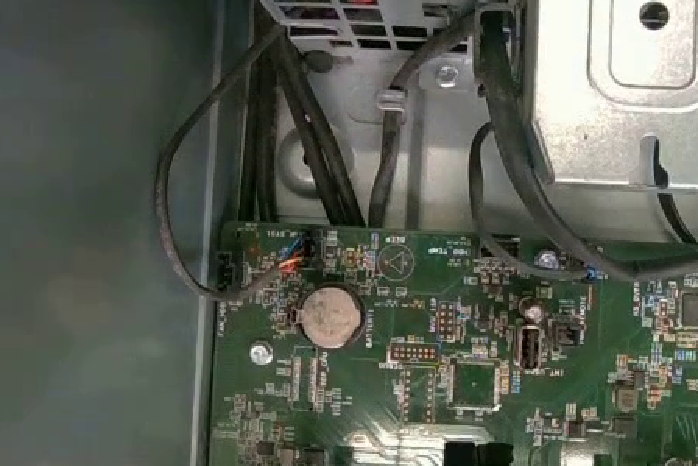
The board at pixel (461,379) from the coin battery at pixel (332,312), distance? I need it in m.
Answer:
A straight line from the board at pixel (461,379) to the coin battery at pixel (332,312) would be 0.049 m long.
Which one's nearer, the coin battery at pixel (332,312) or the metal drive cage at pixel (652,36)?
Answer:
Depth-wise, of the coin battery at pixel (332,312) and the metal drive cage at pixel (652,36), the nearer is the metal drive cage.
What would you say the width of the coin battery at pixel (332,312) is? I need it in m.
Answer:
The real-world width of the coin battery at pixel (332,312) is close to 0.023 m.
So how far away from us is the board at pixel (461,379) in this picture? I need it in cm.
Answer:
The board at pixel (461,379) appears at a camera distance of 20.7 cm.
